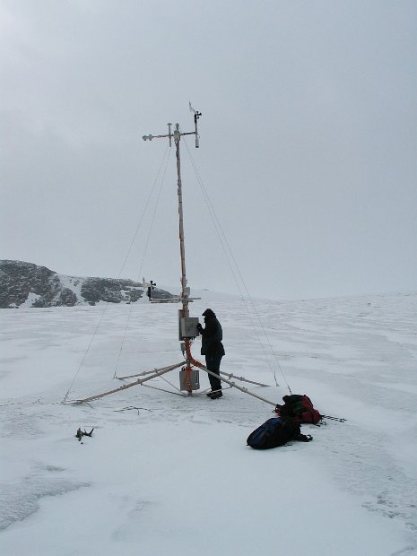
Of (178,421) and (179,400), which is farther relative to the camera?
(179,400)

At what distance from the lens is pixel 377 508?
3781 mm

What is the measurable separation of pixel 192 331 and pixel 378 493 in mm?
4847

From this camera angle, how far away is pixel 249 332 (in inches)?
755

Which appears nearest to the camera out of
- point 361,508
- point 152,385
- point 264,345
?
point 361,508

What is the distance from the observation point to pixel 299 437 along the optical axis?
18.3 ft

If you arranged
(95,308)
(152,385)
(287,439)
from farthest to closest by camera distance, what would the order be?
1. (95,308)
2. (152,385)
3. (287,439)

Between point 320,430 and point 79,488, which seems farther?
point 320,430

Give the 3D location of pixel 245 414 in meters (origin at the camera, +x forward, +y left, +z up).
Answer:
(7.04, -0.62, -2.32)

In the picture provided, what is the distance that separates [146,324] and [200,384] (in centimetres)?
1337

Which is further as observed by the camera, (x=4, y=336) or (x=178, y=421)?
(x=4, y=336)

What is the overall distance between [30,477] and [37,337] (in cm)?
1355

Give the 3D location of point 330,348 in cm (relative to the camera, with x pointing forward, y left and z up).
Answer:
(1470, -432, -249)

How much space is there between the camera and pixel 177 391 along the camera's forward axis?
8.75 m

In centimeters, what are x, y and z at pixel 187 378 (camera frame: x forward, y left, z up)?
(829, 41, -202)

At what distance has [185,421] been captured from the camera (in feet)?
21.0

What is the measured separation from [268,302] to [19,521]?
144 ft

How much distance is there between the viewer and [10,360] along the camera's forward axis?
11.8m

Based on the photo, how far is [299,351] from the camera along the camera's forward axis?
14.0m

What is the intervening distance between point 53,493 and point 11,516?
49cm

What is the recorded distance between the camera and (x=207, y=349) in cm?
838

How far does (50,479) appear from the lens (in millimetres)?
4066

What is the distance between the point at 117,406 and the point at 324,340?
11.3m
